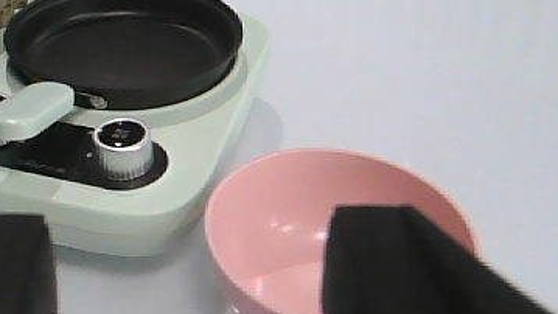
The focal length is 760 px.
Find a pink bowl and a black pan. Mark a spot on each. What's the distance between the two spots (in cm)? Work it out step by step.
Pink bowl: pixel (266, 218), depth: about 42.5 cm
Black pan: pixel (136, 44), depth: about 55.6 cm
Offset across the image: about 12.6 cm
Depth offset = 55.6 - 42.5 = 13.1 cm
Distance = sqrt(offset across the image^2 + depth offset^2) = sqrt(12.6^2 + 13.1^2) = 18.2 cm
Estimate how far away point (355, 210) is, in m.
0.101
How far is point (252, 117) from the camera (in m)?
0.575
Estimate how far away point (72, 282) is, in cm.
42.8
